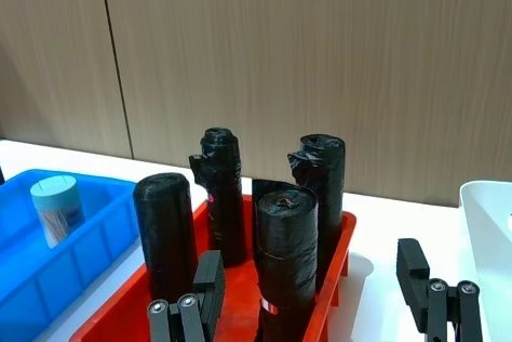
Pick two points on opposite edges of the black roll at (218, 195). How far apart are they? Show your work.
True size ≈ 16.2 cm
Opposite edges: (210, 128), (228, 265)
Size in pixels = √((228 − 210)² + (265 − 128)²) = 138 px
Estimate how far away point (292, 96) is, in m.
0.63
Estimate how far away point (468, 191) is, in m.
0.44
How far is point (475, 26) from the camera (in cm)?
52.0
